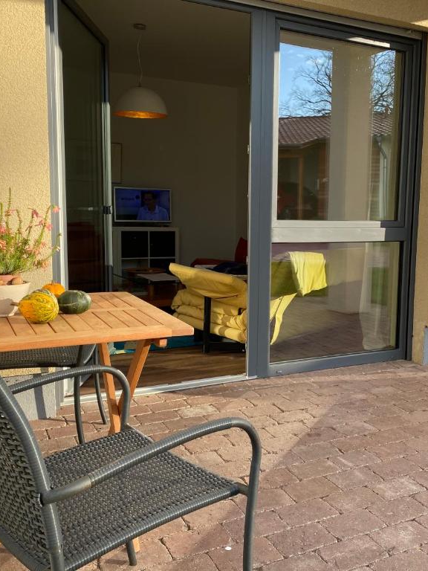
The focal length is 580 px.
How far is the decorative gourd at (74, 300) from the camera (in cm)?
233.6
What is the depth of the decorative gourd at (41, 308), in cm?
212.9
